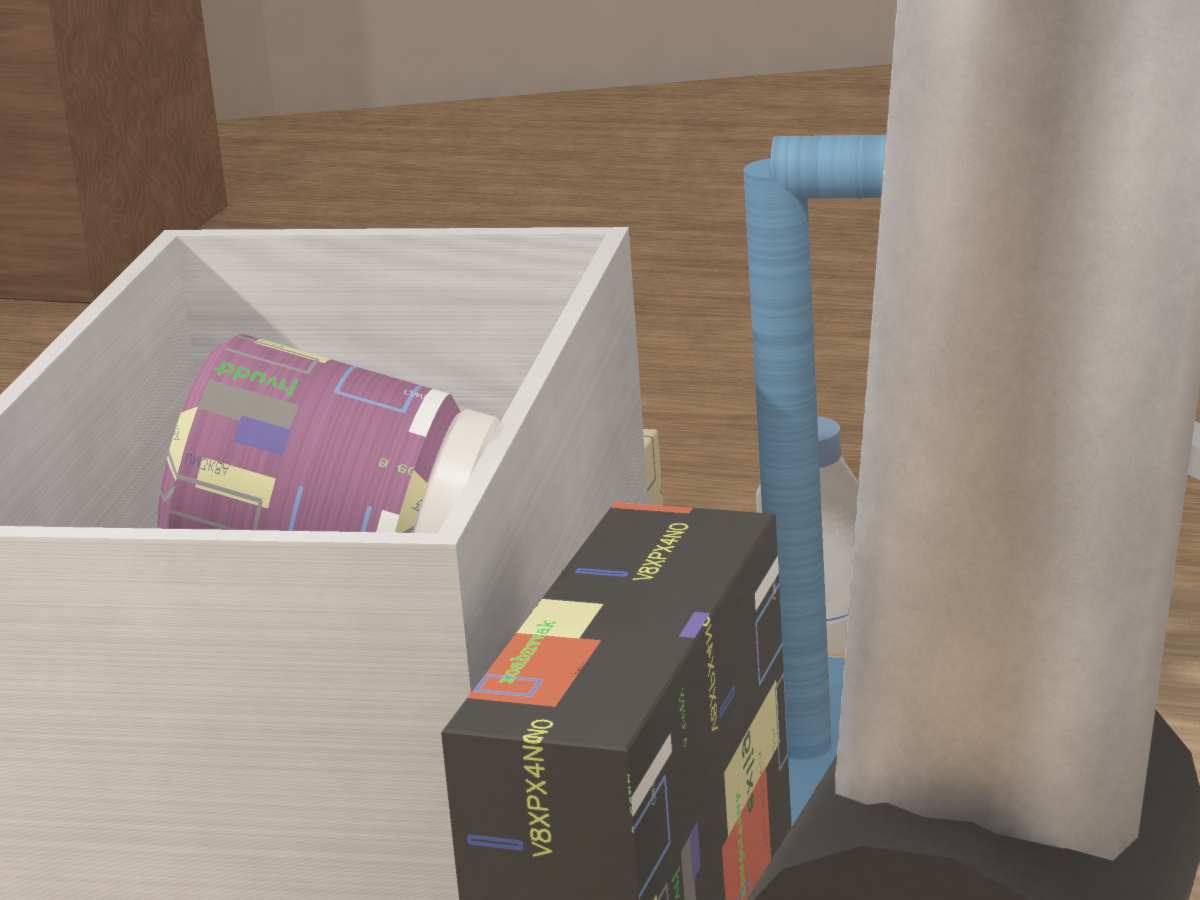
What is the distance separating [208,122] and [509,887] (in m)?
3.202

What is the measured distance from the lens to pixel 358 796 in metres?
0.906

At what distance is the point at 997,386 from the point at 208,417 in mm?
371

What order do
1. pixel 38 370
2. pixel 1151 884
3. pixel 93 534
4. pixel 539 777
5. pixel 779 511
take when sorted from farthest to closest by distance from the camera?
pixel 779 511 → pixel 38 370 → pixel 93 534 → pixel 539 777 → pixel 1151 884

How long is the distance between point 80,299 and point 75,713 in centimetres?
279.6

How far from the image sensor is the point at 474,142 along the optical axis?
419.7cm

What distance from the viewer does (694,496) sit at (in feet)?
9.673

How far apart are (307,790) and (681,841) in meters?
0.141

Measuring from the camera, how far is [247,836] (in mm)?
921

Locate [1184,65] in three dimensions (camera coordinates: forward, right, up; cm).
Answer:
(59.3, 12.5, 8.3)

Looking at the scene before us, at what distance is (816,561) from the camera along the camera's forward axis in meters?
1.106

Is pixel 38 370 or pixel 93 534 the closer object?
pixel 93 534

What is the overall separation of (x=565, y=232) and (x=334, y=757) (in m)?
0.305

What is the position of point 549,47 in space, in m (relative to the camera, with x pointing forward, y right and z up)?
(4.390, -0.080, 0.639)

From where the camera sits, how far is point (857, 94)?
4.285m

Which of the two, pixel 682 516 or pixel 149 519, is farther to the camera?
pixel 149 519

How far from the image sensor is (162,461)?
3.770 ft

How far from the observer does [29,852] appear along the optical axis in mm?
941

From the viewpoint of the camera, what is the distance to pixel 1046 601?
64.4cm

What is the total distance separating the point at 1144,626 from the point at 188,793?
0.378 metres

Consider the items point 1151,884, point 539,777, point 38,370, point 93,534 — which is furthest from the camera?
point 38,370

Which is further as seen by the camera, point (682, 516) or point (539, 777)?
point (682, 516)

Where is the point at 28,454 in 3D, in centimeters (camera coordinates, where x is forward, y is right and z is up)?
(101.4, -21.0, -0.2)
